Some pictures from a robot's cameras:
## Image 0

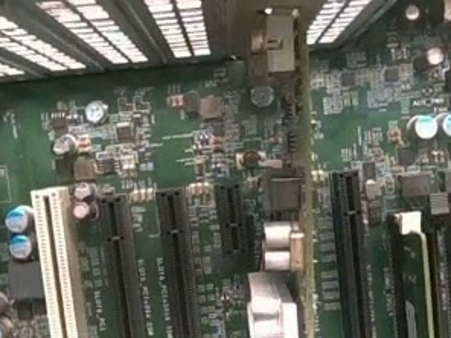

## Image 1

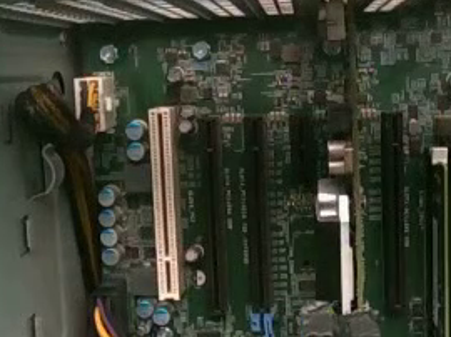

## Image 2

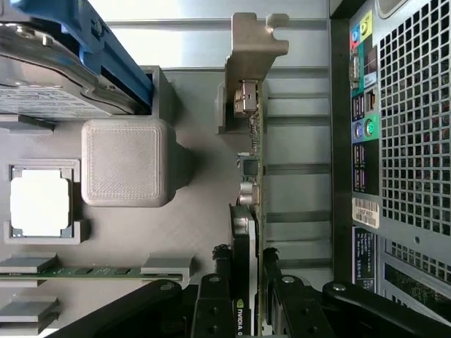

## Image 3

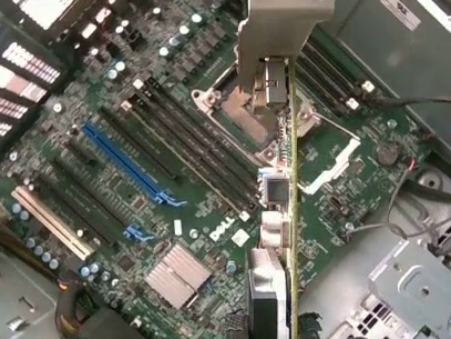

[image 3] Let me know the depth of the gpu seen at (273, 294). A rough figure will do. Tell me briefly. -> Somewhere near 13 cm.
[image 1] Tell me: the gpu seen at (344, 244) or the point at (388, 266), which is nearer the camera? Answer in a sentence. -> I'd say the gpu seen at (344, 244).
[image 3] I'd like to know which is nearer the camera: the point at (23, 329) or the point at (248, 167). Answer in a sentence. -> I'd say the point at (23, 329).
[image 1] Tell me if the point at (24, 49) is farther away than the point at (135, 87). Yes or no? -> no
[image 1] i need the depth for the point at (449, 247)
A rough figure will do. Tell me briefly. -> Depth: 29 cm.
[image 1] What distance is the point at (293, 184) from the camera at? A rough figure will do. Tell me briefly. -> Close to 30 cm.
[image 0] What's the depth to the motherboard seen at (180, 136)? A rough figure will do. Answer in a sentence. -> The depth is 21 cm.
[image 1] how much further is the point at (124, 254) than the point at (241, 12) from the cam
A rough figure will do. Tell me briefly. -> Around 5 cm, I think.
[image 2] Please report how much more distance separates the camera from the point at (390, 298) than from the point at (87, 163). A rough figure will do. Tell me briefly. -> 11 cm behind.
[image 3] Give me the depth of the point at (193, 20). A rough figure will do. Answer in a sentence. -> The point at (193, 20) sits about 39 cm away.
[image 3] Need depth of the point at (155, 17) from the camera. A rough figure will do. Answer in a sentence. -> Its depth is about 40 cm.
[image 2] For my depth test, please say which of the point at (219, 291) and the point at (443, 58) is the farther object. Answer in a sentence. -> The more distant is the point at (443, 58).
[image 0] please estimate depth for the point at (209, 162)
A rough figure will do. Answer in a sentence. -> That's 21 cm.
